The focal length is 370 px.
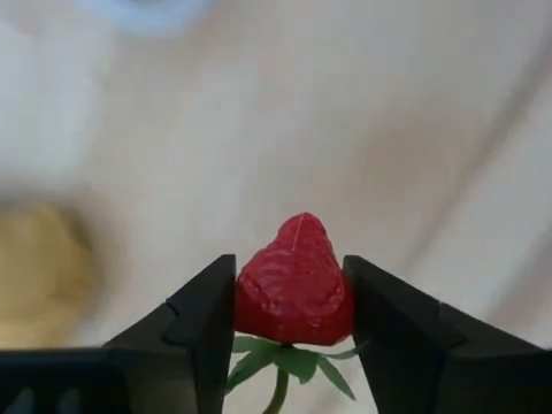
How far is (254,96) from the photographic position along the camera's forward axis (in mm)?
187

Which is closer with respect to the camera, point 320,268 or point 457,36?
point 320,268

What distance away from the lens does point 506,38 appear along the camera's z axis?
16.5 centimetres

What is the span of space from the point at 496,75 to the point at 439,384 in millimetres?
156

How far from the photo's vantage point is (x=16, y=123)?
21.1cm

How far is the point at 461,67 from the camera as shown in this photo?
0.559 feet

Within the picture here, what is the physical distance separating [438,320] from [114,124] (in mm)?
191

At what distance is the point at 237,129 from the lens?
0.192 m

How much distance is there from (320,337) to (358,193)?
0.114 m

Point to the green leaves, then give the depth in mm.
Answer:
(275,359), 95 mm

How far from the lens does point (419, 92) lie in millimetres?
175

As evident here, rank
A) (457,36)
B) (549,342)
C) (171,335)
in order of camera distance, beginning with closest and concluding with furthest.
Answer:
1. (171,335)
2. (457,36)
3. (549,342)

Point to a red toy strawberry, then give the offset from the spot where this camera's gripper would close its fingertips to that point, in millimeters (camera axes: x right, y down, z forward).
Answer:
[294, 294], offset (-1, 0, -23)

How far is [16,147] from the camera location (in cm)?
21.5

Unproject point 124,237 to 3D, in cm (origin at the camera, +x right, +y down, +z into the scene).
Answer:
(-8.9, 1.8, 21.5)

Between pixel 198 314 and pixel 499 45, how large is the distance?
0.572 feet

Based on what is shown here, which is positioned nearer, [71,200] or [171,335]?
[171,335]

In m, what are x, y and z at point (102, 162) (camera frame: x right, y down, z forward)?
(-0.099, -0.025, 0.208)

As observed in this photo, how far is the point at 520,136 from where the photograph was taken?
17.3cm
